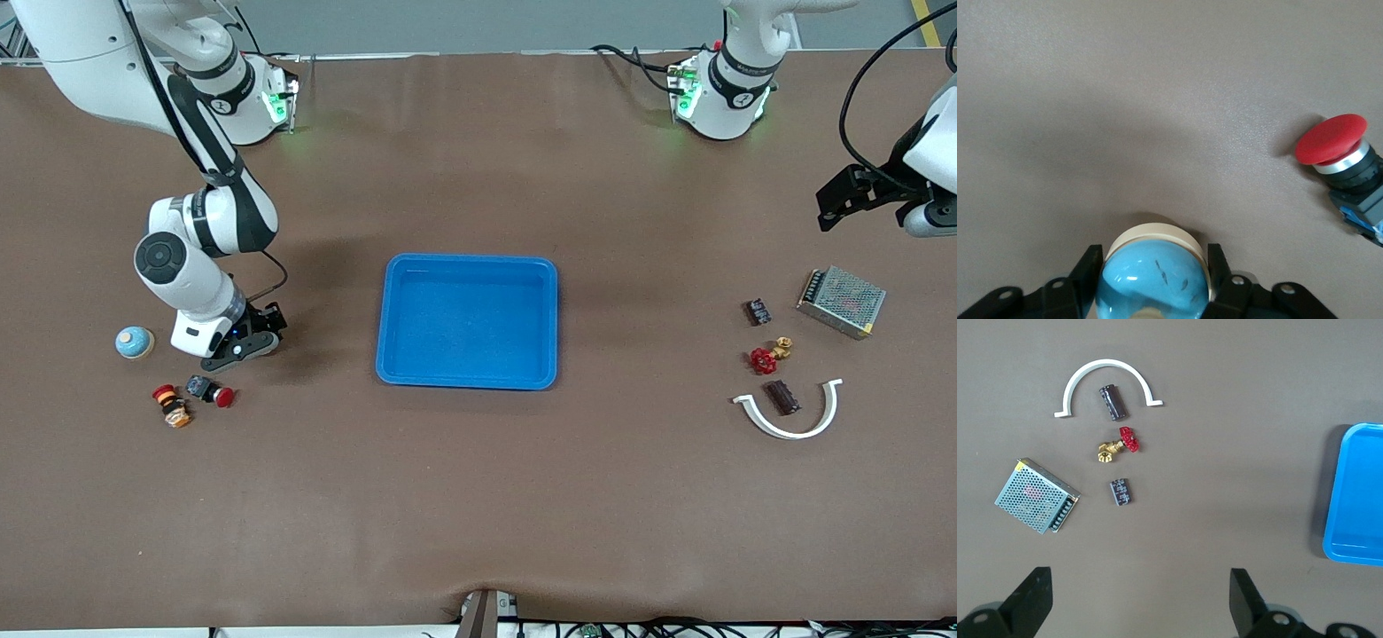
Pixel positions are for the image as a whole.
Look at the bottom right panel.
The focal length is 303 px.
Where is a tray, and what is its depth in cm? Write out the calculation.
Position in the image: (1368, 492)
Edges: (1364, 423), (1364, 564)
Span in the image = 564 - 423 = 141 px
Actual span ≈ 26.7 cm
Distance = focal length · actual span / span in the image = 303 · 26.7 / 141 = 57.4 cm
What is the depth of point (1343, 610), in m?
0.618
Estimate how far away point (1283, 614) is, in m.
0.107
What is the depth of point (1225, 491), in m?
0.589
